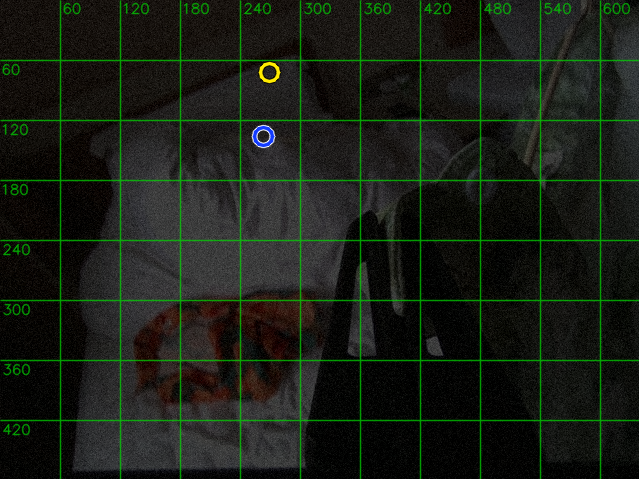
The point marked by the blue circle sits 41.5 inches from the camera.
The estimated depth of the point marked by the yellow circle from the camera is 59.3 inches.
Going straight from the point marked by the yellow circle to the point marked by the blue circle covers 22.0 inches.
